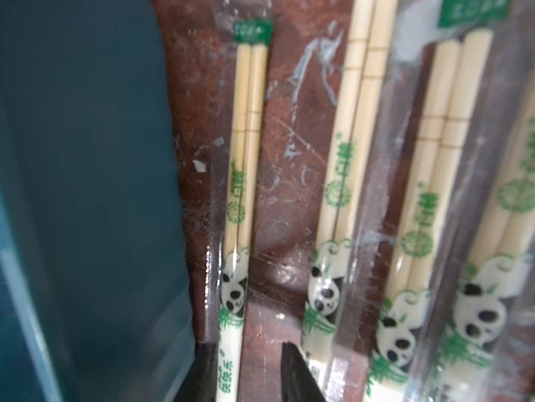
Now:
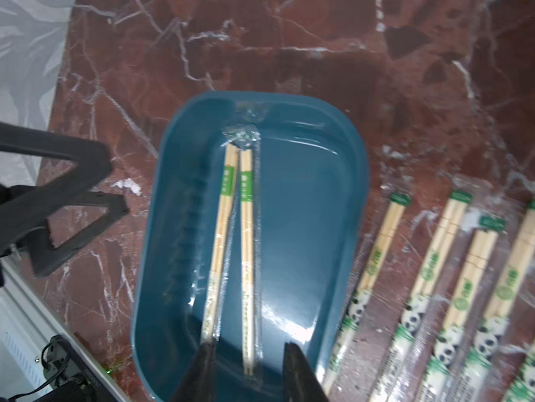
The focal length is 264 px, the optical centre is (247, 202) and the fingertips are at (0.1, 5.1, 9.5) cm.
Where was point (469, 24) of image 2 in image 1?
out of view
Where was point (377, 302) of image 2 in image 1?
[265, 267]
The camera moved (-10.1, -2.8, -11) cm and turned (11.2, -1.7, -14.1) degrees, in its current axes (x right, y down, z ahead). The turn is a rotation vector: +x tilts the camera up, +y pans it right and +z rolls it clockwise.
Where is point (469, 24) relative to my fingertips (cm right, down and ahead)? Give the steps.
Same point in image 1: out of view, so can't triangulate
Depth ≈ 18.2 cm
Right of the camera ≈ 15.4 cm
Down from the camera ≈ -11.5 cm
From the fingertips = (right, down, depth) - fingertips = (15.4, -11.5, 18.2) - (0.1, 5.1, 9.5) = (15.3, -16.6, 8.7) cm
Would closing now pinch that exact spot? no
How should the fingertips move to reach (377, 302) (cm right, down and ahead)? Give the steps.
Same point in image 1: (265, 267)
Lens distortion: small
With the camera's turn undone = (265, 267) rotated by (-11.2, 1.7, 14.1) degrees = (250, 329)
Disparity in x = 250 - 377 = -127 px
Pixels from centre = 250 - 247 = 3 px
Depth = (focal length × move right - pixels from centre × move ahead) / disparity = (264 × (-10.1) - 3 × (-11)) / (-127) = (-2666.4 - (-33)) / (-127) = -2633.4 / (-127) = 20.7 cm
Right of the camera ≈ 10.3 cm
Down from the camera ≈ 7.3 cm
From the fingertips = (right, down, depth) - fingertips = (10.3, 7.3, 20.7) - (0.1, 5.1, 9.5) = (10.2, 2.2, 11.2) cm
Would closing now pinch that exact spot? no
